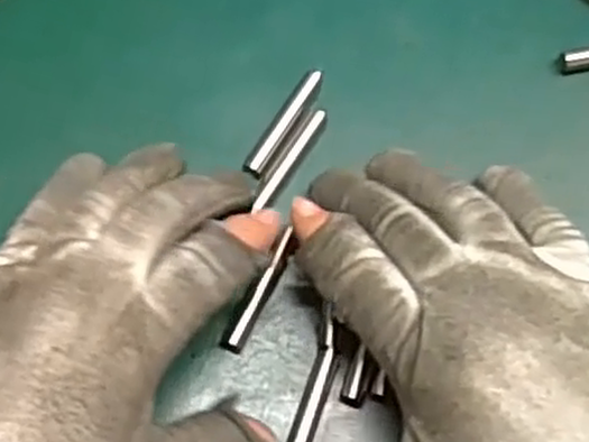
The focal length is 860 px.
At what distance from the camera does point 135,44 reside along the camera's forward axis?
34.2 centimetres

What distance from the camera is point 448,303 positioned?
0.256m

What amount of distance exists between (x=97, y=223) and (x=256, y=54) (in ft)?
0.337

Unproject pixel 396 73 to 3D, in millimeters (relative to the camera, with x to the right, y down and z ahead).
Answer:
(39, -58, 339)

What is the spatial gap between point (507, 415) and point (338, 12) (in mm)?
175

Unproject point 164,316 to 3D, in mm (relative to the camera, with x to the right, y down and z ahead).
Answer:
(-39, 28, 252)

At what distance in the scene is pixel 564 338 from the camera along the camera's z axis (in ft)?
0.838

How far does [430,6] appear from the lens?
347mm

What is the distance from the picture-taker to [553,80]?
342mm

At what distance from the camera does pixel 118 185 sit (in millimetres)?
290

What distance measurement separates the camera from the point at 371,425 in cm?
28.8

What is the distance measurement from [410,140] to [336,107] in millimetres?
31

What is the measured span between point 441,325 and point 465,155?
9.6cm

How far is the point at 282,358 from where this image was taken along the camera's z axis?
0.296 m

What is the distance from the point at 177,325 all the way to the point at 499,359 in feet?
0.297

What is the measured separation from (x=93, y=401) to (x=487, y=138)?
0.580 feet

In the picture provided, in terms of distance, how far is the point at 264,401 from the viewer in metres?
0.290

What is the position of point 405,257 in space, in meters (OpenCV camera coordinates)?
(0.033, 0.010, 0.270)
